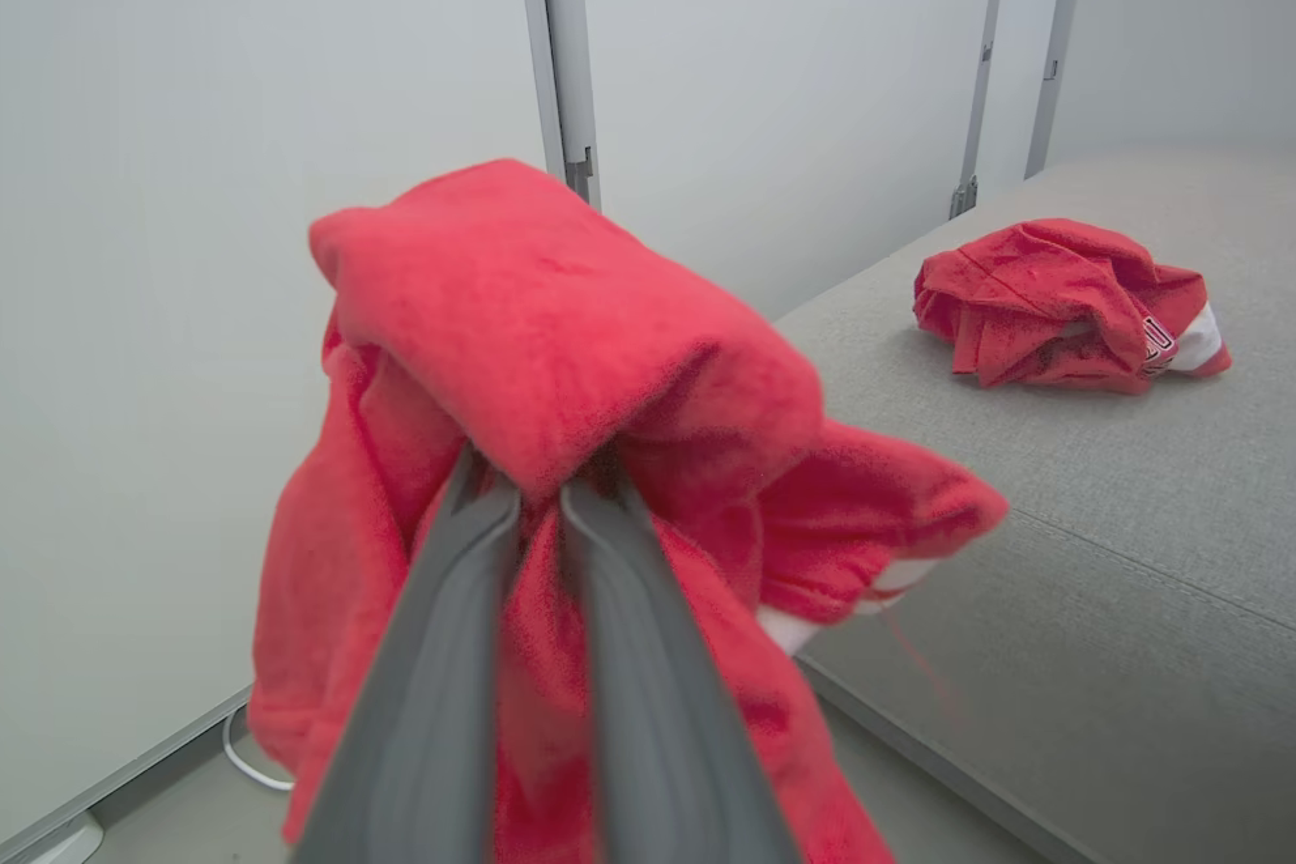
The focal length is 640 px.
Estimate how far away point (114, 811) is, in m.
0.629
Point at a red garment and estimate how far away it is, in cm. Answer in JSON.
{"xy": [1052, 299], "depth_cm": 40.7}
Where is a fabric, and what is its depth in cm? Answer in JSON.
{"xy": [1150, 639], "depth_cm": 33.6}
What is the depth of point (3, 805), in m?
0.550
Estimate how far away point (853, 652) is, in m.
0.503
